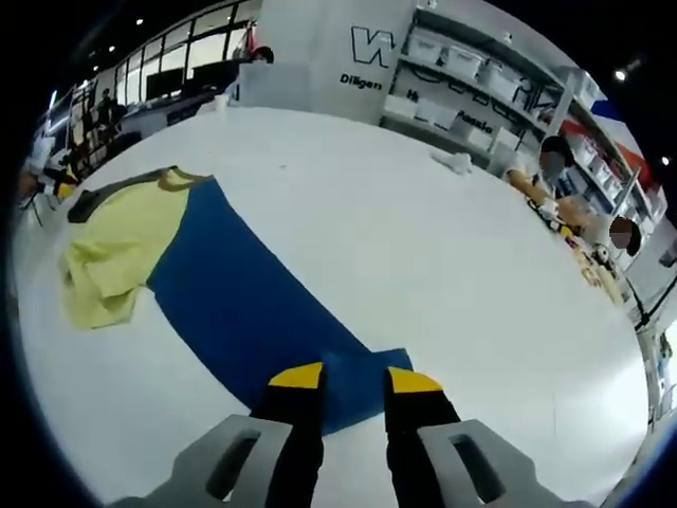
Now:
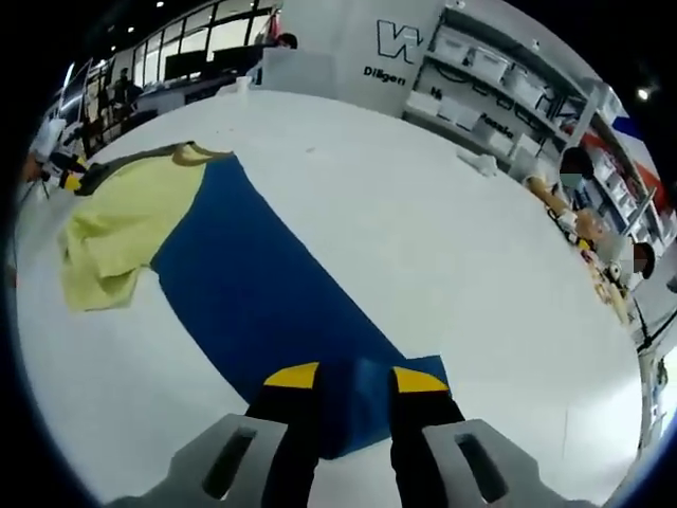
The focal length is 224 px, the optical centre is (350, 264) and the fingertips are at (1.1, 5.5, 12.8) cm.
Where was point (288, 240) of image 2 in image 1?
[267, 259]
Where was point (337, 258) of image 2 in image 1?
[310, 269]
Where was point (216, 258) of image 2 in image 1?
[202, 276]
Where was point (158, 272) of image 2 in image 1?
[154, 290]
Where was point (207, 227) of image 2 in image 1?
[193, 248]
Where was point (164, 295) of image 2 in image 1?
[161, 311]
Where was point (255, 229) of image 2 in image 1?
[235, 247]
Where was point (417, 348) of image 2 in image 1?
[384, 344]
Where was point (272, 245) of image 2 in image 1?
[250, 261]
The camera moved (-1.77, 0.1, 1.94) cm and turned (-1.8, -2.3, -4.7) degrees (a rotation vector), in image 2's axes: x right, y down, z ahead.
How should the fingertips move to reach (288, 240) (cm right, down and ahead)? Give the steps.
In image 1: (267, 259)
Lens distortion: too large to triangulate
Estimated depth ≈ 20.5 cm
Right of the camera ≈ -5.9 cm
Down from the camera ≈ -2.3 cm
From the fingertips = (right, down, depth) - fingertips = (-5.9, -2.3, 20.5) - (1.1, 5.5, 12.8) = (-7.0, -7.8, 7.7) cm
Between the fingers? no
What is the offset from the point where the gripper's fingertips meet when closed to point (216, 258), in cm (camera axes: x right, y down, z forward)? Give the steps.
In image 1: (202, 276)
Lens distortion: too large to triangulate
Estimated depth ≈ 17.1 cm
Right of the camera ≈ -11.7 cm
Down from the camera ≈ -0.5 cm
From the fingertips = (right, down, depth) - fingertips = (-11.7, -0.5, 17.1) - (1.1, 5.5, 12.8) = (-12.8, -6.0, 4.3) cm
Between the fingers? no
